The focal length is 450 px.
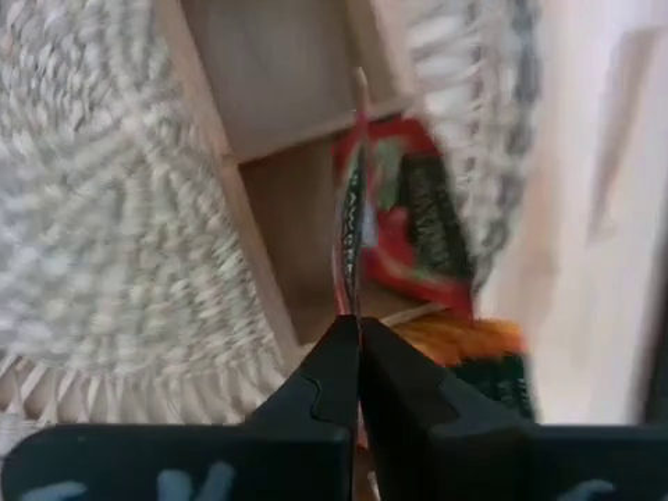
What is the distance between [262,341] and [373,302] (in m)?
0.08

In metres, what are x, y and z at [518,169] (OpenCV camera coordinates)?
(0.090, -0.040, 0.226)

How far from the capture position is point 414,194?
0.15m

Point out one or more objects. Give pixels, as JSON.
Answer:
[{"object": "red tea sachet", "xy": [351, 221]}]

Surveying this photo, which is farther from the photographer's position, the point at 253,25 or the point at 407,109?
the point at 253,25

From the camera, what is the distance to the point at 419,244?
15.2 cm

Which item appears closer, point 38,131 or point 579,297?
point 38,131

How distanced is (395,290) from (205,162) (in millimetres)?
103

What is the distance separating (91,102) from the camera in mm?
190

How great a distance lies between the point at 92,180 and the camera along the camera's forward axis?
0.20m

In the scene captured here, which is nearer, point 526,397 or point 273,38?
point 526,397

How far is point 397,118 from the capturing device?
15.0cm

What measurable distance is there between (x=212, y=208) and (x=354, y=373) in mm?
150

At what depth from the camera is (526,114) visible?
0.22 m

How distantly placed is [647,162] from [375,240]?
0.17 m

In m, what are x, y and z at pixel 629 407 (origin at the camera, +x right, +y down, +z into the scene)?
(0.172, 0.091, 0.268)

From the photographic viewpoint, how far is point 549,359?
254 mm

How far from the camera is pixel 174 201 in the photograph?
0.20m
